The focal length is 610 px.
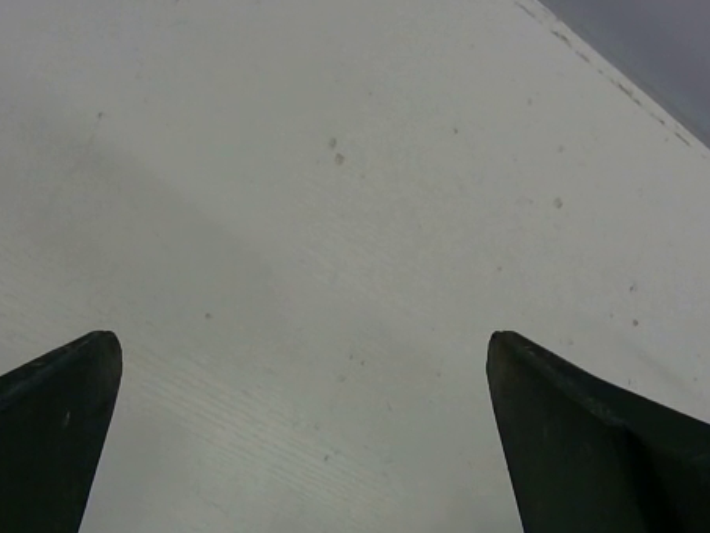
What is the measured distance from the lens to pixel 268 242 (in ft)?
1.167

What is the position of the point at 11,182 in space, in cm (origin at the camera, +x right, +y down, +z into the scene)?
(-17.3, -4.2, 30.0)

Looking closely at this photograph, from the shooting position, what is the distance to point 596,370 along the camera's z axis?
448 millimetres

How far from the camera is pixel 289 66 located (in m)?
0.393

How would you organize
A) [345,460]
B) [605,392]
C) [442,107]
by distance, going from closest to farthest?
[605,392] < [345,460] < [442,107]

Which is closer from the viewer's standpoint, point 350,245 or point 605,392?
point 605,392

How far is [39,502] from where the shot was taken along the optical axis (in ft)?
0.373

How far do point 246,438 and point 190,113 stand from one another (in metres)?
0.187

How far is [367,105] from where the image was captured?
0.413 metres

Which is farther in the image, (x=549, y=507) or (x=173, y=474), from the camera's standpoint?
(x=173, y=474)

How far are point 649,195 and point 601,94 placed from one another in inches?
3.73

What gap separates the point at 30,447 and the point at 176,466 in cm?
20.2

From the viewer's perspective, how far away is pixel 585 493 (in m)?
0.085

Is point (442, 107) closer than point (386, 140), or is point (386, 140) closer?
point (386, 140)

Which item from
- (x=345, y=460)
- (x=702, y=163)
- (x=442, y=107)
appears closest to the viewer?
(x=345, y=460)

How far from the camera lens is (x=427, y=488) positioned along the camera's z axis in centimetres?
36.1

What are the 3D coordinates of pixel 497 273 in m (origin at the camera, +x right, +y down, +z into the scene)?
(0.098, 0.005, 0.428)

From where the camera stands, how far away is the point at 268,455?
32.4cm

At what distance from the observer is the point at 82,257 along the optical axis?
306 mm

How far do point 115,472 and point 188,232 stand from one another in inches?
5.09

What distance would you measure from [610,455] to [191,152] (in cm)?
31.2

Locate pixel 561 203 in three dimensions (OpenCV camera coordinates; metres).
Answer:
(0.158, -0.049, 0.475)

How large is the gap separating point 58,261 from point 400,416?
8.24 inches
